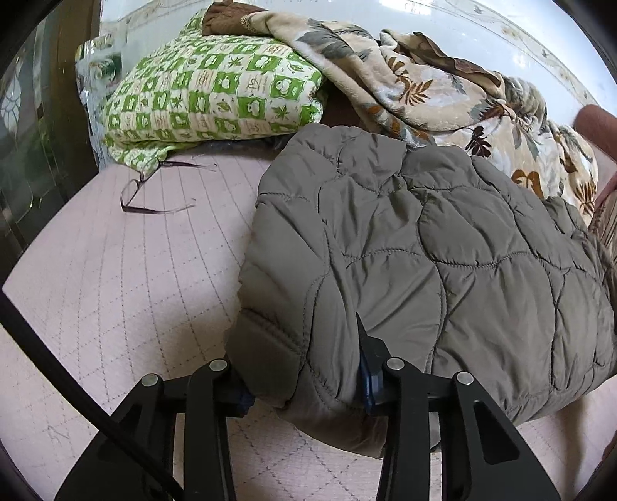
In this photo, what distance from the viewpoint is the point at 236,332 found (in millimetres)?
85

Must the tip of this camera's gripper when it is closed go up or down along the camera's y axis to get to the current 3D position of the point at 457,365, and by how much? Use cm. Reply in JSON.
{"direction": "down", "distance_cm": 2.7}

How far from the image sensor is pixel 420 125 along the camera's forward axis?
0.323m

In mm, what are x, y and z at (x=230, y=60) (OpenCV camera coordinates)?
(-120, -309, 262)

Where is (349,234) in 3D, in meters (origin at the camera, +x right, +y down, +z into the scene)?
(0.028, -0.015, 0.158)

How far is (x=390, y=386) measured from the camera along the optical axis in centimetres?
6.6

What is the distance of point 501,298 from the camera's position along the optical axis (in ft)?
0.381

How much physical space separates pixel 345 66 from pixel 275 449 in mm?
466

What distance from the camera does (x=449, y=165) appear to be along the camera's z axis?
0.637 feet

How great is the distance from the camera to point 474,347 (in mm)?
108

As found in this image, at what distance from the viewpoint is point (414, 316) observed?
0.123 m

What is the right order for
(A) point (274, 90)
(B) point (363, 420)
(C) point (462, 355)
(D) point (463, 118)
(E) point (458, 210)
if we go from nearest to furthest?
(B) point (363, 420)
(C) point (462, 355)
(E) point (458, 210)
(A) point (274, 90)
(D) point (463, 118)

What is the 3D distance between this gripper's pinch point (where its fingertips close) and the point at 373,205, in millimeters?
105

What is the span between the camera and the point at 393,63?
30.9cm

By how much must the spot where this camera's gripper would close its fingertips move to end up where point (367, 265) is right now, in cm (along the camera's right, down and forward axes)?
(3.7, -3.0, 1.3)

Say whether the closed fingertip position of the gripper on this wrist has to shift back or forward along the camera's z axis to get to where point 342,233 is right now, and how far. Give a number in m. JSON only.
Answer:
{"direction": "forward", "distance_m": 0.028}

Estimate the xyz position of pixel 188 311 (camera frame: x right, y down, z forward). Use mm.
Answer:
(-110, 51, 198)

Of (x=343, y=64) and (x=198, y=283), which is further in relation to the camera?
(x=343, y=64)

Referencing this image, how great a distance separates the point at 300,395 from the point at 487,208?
205mm

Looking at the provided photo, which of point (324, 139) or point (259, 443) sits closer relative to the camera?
point (259, 443)

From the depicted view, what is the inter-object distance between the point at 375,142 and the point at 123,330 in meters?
0.313

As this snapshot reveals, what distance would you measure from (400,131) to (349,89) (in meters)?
0.103

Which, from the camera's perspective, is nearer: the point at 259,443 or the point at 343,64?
the point at 259,443

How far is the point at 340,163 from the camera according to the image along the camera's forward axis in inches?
8.06

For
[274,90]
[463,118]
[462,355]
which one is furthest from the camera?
[463,118]

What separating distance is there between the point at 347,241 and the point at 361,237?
0.011 meters

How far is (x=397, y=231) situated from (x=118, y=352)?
259 mm
